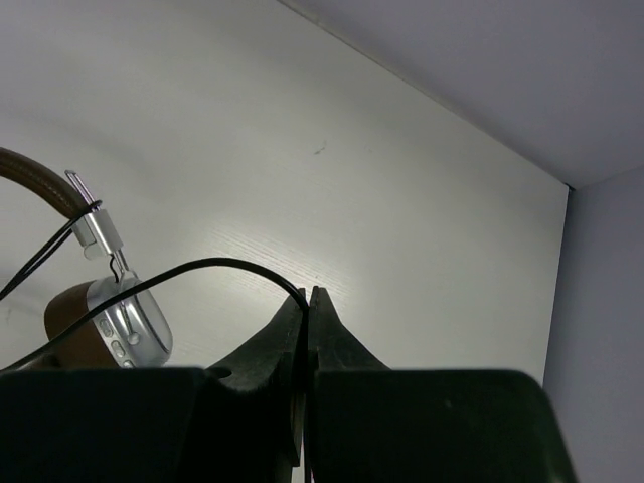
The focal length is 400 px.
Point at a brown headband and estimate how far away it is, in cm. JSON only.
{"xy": [18, 168], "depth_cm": 20.4}
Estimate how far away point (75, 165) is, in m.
0.420
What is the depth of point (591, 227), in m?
0.663
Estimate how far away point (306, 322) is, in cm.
10.7
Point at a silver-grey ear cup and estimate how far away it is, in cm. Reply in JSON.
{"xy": [133, 327], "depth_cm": 21.4}
